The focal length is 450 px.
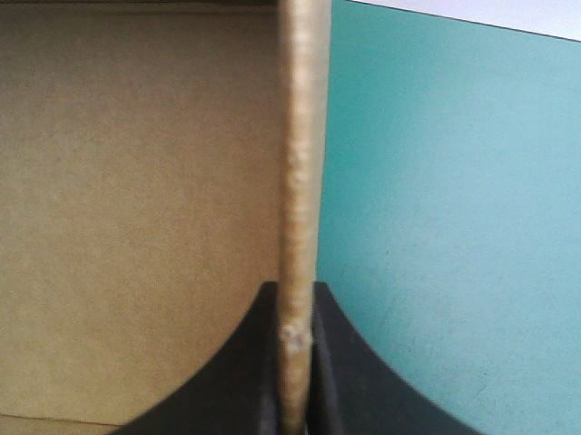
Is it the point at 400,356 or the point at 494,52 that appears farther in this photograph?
the point at 494,52

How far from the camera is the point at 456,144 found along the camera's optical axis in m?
0.401

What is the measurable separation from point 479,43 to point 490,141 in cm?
10.5

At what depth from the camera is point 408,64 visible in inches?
17.31

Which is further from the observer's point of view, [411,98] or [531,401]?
[411,98]

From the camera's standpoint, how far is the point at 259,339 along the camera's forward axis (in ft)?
0.289

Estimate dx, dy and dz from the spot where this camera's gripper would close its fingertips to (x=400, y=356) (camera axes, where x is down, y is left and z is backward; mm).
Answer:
(92, -84, -225)

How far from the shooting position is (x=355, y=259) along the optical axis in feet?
1.258

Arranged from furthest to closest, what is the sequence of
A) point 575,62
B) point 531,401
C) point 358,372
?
point 575,62
point 531,401
point 358,372

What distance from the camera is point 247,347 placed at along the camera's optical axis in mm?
85

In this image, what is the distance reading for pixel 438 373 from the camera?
0.338m

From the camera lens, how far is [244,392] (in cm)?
7.0

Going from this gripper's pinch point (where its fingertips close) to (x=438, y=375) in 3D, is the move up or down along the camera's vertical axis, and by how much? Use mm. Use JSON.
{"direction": "down", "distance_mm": 102}

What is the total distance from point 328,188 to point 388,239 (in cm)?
7.2

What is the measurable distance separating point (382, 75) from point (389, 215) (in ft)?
0.474

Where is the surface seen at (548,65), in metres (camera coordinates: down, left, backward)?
(-0.118, -0.233, -0.408)

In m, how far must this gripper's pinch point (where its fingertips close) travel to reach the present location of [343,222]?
0.279

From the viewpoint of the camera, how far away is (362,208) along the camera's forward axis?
0.398m

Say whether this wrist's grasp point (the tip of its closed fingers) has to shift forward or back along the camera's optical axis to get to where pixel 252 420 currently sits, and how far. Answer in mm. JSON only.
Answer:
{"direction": "back", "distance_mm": 61}

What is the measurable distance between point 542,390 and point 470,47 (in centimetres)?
30.1

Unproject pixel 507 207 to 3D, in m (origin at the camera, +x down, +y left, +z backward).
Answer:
(0.009, -0.179, -0.371)

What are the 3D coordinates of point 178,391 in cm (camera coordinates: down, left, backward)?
(3.0, 1.7, -6.9)

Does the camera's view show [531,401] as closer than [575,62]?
Yes

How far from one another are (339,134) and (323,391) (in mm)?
367

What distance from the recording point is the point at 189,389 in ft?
0.230

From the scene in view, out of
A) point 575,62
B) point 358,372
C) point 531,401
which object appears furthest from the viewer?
point 575,62

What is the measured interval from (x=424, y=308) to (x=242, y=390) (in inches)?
12.35
